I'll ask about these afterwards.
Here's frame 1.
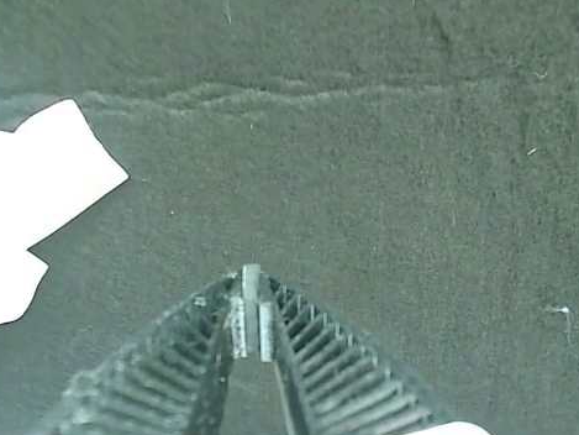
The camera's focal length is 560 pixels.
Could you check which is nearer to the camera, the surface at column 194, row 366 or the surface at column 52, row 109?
The surface at column 194, row 366 is in front.
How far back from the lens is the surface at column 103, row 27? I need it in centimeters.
19.8 cm or so.
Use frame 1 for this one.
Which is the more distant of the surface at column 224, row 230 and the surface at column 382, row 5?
I'd go with the surface at column 224, row 230.
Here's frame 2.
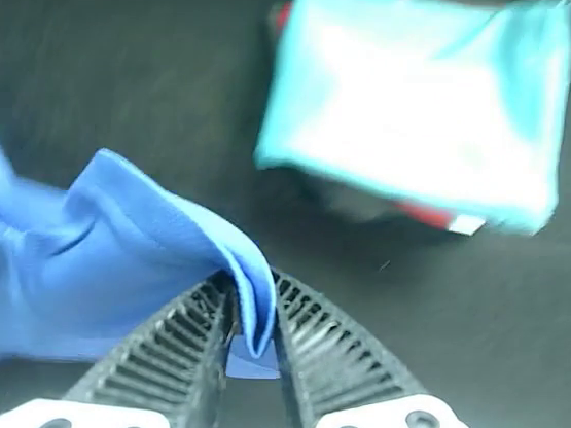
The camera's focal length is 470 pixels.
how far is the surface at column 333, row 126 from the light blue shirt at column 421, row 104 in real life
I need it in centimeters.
Estimated: 5.8 cm.
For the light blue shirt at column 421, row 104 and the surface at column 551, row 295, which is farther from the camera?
My answer is the surface at column 551, row 295.
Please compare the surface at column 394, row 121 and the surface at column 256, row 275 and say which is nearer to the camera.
The surface at column 256, row 275, it seems.
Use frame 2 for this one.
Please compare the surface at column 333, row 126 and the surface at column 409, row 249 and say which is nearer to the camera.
Going with the surface at column 333, row 126.
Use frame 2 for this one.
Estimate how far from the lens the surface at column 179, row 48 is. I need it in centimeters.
Somewhere near 29.8 cm.
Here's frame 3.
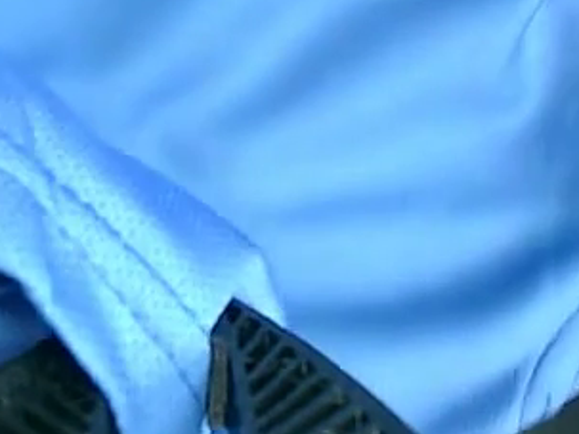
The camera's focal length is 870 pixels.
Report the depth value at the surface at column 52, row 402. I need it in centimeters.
10.3 cm.
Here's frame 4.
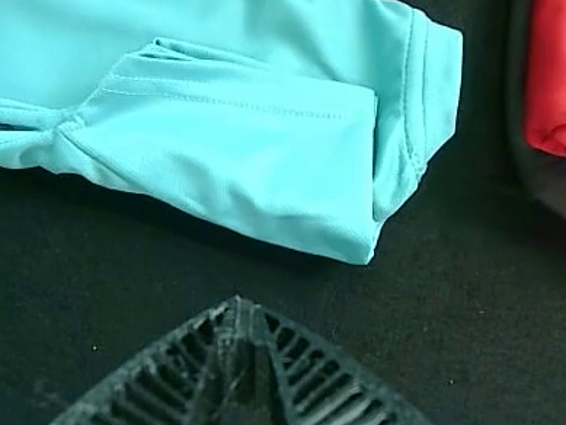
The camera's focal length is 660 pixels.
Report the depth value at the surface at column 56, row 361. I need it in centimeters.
28.3 cm, roughly.
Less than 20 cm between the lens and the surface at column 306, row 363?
yes
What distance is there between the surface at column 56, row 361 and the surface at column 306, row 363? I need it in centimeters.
That's roughly 20.2 cm.
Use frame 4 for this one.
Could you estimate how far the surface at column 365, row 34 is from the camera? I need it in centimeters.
The camera is 28.8 cm from the surface at column 365, row 34.
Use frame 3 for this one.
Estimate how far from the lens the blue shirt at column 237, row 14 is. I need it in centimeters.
15.4 cm, roughly.
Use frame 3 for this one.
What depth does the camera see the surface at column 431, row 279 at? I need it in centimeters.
17.3 cm.
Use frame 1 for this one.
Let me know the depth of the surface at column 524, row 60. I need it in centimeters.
20.7 cm or so.
